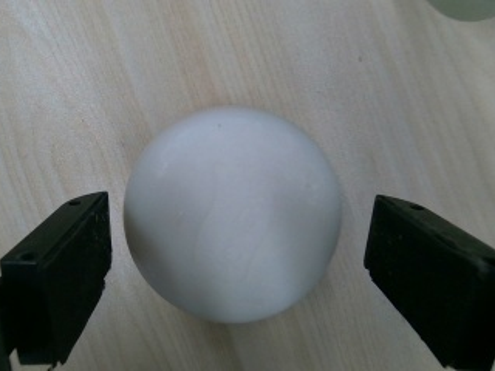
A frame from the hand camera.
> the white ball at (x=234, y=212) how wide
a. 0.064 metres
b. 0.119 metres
a. 0.064 metres
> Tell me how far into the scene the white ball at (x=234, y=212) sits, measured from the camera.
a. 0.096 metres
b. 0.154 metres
a. 0.096 metres
